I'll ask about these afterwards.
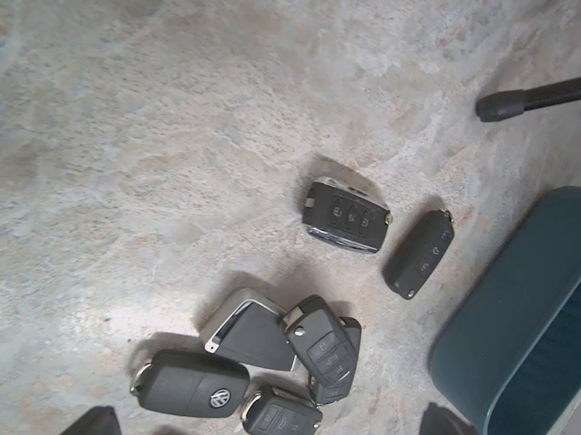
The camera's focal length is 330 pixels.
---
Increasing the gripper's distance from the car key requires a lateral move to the right.
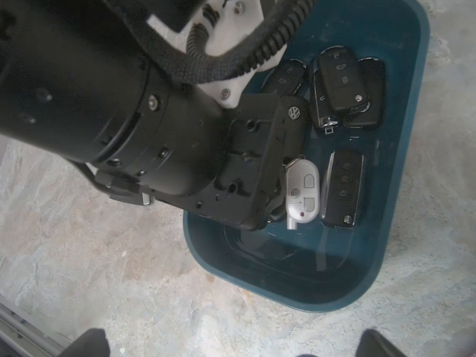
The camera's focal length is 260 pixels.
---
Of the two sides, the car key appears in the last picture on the right.
